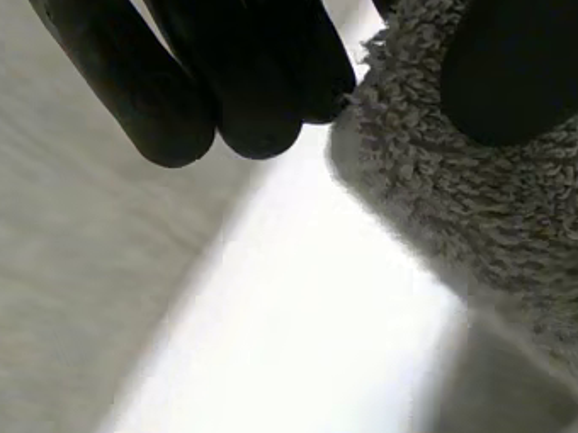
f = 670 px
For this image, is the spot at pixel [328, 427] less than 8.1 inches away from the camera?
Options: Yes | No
No
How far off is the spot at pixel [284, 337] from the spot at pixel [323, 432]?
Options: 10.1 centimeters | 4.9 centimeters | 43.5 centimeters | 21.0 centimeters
10.1 centimeters
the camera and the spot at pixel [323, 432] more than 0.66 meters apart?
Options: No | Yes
No
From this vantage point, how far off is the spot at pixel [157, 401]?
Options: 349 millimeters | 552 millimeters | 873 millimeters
552 millimeters
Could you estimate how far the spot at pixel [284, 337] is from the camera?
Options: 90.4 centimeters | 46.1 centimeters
46.1 centimeters
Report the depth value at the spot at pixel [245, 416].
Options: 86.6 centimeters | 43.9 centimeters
43.9 centimeters
